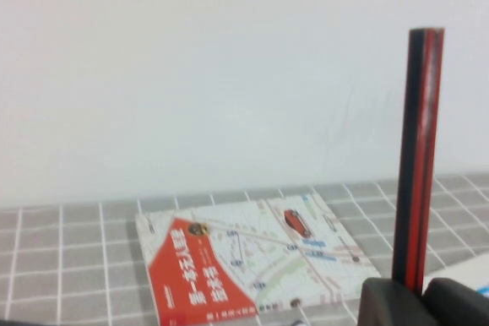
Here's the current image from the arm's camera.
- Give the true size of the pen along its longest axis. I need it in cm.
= 5.3
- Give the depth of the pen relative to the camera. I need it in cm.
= 10.4
